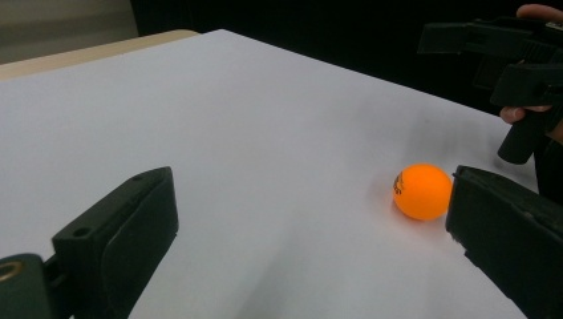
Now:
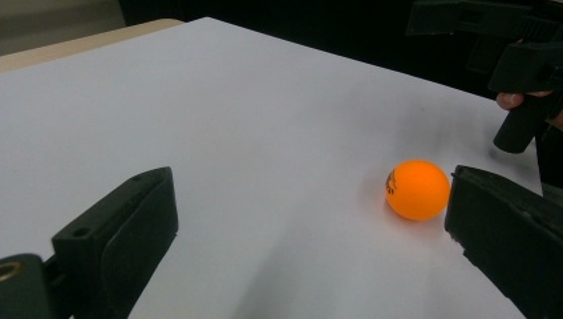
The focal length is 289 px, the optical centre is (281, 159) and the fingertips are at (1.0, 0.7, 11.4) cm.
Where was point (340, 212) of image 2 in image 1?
[350, 210]
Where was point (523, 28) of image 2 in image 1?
[524, 50]
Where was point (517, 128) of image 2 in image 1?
[519, 140]
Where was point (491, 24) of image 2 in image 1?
[495, 43]
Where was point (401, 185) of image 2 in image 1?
[408, 186]
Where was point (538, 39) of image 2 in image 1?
[538, 60]
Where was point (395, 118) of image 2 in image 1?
[401, 128]
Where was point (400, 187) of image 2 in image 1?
[408, 188]
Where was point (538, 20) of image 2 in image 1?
[537, 43]
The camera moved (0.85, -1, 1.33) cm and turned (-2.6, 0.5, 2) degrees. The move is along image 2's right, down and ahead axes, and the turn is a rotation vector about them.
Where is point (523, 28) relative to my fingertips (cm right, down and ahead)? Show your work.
Match in image 1: (524, 50)
Lens distortion: small
Without the rotation = (524, 50) rotated by (2.6, -0.5, -2) degrees = (520, 27)
Shift in x = 520 - 523 = -3 px, too small to triangulate
Depth ~ 19.9 cm
Right of the camera ~ 16.8 cm
Down from the camera ~ -9.1 cm
From the fingertips = (right, down, depth) - fingertips = (16.8, -9.1, 19.9) - (1.0, 0.7, 11.4) = (15.8, -9.8, 8.5) cm
Between the fingers? no
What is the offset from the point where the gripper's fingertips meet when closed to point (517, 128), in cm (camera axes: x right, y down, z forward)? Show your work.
Match in image 1: (519, 140)
Lens distortion: small
Without the rotation = (519, 140) rotated by (2.6, -0.5, -2) degrees = (515, 119)
Shift in y = 119 - 128 = -9 px, too small to triangulate
Depth ~ 23.5 cm
Right of the camera ~ 19.4 cm
Down from the camera ~ -2.6 cm
From the fingertips = (right, down, depth) - fingertips = (19.4, -2.6, 23.5) - (1.0, 0.7, 11.4) = (18.4, -3.3, 12.1) cm
Between the fingers? no
